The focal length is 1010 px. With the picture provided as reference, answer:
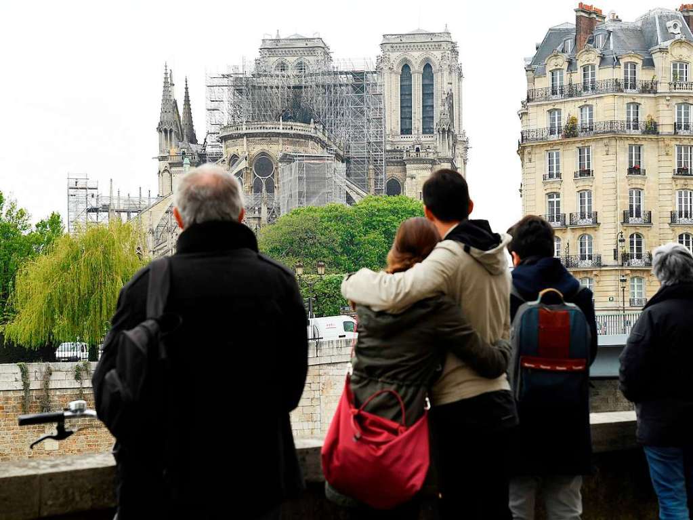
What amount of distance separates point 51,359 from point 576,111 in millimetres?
22920

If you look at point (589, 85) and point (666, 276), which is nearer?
point (666, 276)

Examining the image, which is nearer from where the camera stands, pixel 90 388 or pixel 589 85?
pixel 90 388

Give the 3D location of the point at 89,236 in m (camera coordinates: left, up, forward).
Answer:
(8.38, 0.77, 33.06)

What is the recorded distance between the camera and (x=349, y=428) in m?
3.85

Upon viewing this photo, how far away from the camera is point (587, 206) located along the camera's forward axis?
1618 inches

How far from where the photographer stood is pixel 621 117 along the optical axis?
41.2m

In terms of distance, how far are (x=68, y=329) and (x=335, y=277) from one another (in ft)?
67.1

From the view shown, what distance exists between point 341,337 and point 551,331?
29.0 m

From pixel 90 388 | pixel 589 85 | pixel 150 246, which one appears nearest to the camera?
pixel 90 388

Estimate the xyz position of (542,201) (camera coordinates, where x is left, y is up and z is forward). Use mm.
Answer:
(-8087, 2426, 41719)

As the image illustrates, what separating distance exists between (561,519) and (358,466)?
4.23 ft

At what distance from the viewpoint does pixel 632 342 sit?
5.11 meters

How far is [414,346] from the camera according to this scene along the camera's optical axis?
12.7ft

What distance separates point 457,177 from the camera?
435cm

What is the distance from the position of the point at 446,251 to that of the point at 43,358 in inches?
1254

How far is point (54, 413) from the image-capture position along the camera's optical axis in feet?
12.5

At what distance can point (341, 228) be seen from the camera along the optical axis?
60062mm

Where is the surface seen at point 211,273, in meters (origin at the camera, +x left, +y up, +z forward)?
(0.46, -0.05, 3.41)

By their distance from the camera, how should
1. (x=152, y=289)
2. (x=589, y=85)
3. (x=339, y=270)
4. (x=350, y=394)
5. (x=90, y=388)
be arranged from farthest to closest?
(x=339, y=270) > (x=589, y=85) > (x=90, y=388) > (x=350, y=394) > (x=152, y=289)

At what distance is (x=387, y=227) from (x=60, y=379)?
39635mm

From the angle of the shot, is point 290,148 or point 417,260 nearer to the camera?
point 417,260

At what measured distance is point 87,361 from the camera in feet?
85.5
